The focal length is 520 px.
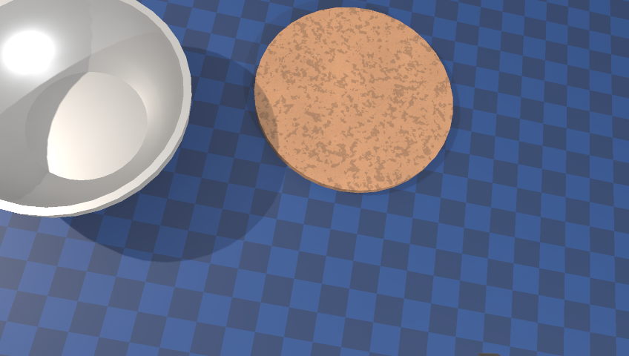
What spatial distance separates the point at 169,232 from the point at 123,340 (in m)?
0.05

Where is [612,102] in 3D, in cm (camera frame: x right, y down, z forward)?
(15.2, -3.8, 26.4)

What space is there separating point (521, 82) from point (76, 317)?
23.1cm

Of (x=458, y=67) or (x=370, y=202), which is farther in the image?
(x=458, y=67)

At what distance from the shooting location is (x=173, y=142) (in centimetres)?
19.5

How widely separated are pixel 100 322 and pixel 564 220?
0.21 metres

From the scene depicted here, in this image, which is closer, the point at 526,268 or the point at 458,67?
the point at 526,268

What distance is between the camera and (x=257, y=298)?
0.708ft

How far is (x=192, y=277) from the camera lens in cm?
21.6

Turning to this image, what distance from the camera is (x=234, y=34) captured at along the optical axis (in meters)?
0.25

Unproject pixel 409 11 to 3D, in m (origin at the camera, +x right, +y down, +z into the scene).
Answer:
(0.049, -0.086, 0.267)

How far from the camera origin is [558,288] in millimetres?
232

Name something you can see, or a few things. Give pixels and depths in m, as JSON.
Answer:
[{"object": "bowl", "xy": [86, 103], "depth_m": 0.229}, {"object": "coaster", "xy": [353, 99], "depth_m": 0.244}]

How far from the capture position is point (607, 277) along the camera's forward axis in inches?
9.28

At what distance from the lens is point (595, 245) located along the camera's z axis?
0.787 ft

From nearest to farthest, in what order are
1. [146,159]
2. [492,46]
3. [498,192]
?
[146,159]
[498,192]
[492,46]

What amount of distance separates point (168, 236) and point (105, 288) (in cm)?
3.2

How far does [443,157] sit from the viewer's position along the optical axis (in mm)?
244
